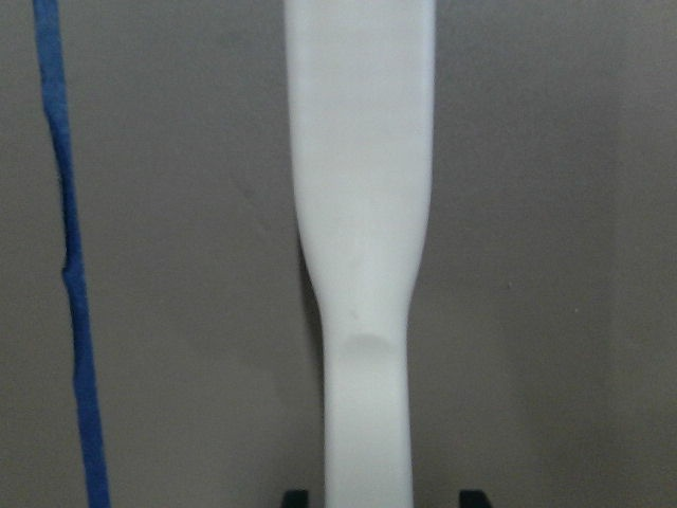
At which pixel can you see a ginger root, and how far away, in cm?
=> ginger root not visible
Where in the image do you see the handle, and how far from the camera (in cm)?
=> column 361, row 211, 17.7 cm
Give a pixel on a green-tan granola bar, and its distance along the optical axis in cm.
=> not in view
